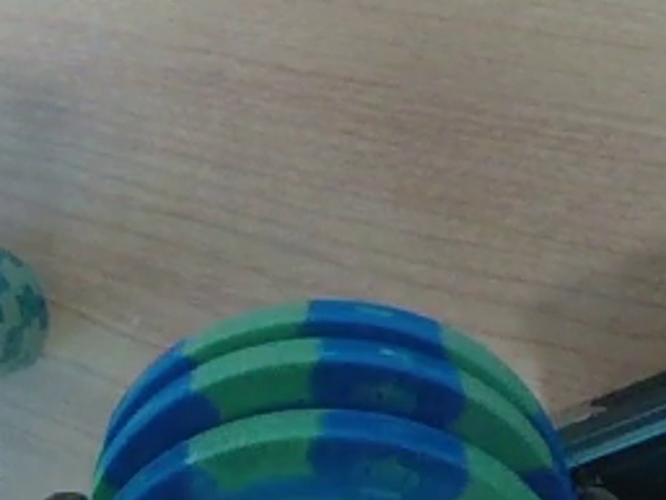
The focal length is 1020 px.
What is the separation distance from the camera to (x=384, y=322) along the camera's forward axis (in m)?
0.079

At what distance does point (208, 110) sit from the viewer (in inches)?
10.36

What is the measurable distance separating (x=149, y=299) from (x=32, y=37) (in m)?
0.080

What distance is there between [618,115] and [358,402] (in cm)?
16.5

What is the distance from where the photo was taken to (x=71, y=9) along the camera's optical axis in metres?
0.273

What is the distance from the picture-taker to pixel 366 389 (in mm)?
75

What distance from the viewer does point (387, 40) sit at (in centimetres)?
24.0

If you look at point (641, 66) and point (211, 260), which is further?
point (211, 260)

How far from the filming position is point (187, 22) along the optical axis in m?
0.260

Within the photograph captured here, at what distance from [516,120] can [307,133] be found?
53 millimetres

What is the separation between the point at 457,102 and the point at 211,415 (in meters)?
0.173

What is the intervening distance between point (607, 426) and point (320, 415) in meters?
0.150

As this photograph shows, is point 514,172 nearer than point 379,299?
Yes

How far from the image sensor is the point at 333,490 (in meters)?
0.070

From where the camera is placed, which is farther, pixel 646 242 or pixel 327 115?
pixel 327 115

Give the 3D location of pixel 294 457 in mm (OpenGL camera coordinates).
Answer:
(-3, -14, -69)

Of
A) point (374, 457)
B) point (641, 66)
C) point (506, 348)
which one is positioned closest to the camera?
point (374, 457)

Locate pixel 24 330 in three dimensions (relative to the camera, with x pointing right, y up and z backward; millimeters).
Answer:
(-88, -23, -292)

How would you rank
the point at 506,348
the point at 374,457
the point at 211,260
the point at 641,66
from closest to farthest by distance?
the point at 374,457 → the point at 641,66 → the point at 506,348 → the point at 211,260

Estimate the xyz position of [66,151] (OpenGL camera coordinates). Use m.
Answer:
(-0.075, 0.028, -0.284)

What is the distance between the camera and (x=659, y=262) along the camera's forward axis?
0.227m

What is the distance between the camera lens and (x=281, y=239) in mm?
263

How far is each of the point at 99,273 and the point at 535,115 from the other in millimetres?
132
